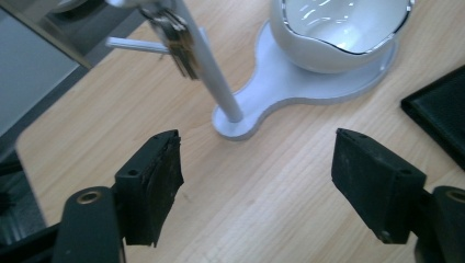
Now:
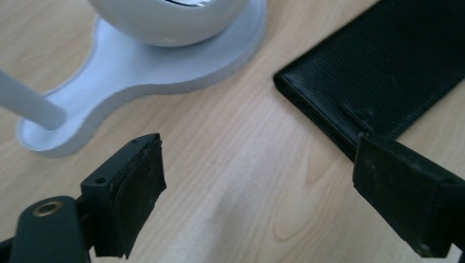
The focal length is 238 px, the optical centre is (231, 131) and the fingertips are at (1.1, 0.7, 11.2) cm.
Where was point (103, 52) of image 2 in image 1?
[264, 69]
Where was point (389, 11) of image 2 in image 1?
out of view
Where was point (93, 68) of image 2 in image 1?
[259, 80]
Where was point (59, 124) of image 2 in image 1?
[239, 119]
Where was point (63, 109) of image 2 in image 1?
[241, 108]
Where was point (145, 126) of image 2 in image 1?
[296, 126]
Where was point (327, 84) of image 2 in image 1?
[451, 111]
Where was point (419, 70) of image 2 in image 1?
out of view
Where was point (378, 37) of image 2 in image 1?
out of view
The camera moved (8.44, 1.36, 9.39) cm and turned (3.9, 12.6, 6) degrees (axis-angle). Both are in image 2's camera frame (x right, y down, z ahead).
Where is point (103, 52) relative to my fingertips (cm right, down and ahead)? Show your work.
Match in image 1: (264, 69)
Lens distortion: small
With the camera's turn undone = (264, 69) rotated by (-3.9, -12.6, -6) degrees = (206, 86)
Shift in x = 206 - 103 = 103 px
Pixels from centre = 206 - 231 = -25 px
Depth = (focal length · move right - pixels from centre · move ahead) / shift = (238 · 8.44 - (-25) · 9.39) / 103 = (2008.72 - (-234.75)) / 103 = 2243.47 / 103 = 21.8 cm
Right of the camera ≈ -11.9 cm
Down from the camera ≈ -7.3 cm
From the fingertips = (right, down, depth) - fingertips = (-11.9, -7.3, 21.8) - (1.1, 0.7, 11.2) = (-13.0, -8.0, 10.6) cm
Between the fingers? no
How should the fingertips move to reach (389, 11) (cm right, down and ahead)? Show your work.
Match in image 1: out of view, so can't triangulate
Depth by eye ≈ 19.8 cm
Right of the camera ≈ 13.3 cm
Down from the camera ≈ -10.1 cm
From the fingertips = (right, down, depth) - fingertips = (13.3, -10.1, 19.8) - (1.1, 0.7, 11.2) = (12.2, -10.8, 8.6) cm
Between the fingers? no
